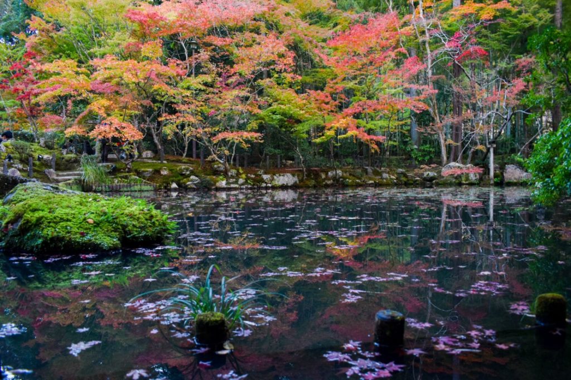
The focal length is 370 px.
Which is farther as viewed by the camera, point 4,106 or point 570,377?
point 4,106

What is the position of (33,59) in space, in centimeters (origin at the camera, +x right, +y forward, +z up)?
(-1161, 1689, 601)

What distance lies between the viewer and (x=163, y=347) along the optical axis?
8.25 feet

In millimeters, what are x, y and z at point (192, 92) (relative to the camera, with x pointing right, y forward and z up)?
(-3895, 15312, 4081)

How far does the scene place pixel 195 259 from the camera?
473 cm

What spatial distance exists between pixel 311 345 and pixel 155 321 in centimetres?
126

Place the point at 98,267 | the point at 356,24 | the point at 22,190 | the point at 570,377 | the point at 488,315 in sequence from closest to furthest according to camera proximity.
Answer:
the point at 570,377 < the point at 488,315 < the point at 98,267 < the point at 22,190 < the point at 356,24

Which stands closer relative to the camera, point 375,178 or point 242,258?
point 242,258

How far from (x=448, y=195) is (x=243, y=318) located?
457 inches

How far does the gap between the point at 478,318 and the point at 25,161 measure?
1724cm

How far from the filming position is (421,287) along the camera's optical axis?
3.63m

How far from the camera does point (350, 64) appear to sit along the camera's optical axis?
15531 mm

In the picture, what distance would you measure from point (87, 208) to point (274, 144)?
12958mm

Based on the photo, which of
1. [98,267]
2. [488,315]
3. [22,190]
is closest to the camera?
[488,315]

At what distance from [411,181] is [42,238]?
54.6 ft

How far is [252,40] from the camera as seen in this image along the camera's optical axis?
1661cm

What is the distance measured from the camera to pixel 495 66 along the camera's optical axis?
19609 millimetres

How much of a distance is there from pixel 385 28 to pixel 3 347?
640 inches

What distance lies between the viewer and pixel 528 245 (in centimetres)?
534

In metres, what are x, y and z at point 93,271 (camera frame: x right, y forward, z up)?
(-2.24, 4.29, -0.96)

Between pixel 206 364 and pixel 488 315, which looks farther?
pixel 488 315

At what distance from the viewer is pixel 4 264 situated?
4.65 meters

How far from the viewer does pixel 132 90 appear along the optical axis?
15250 mm
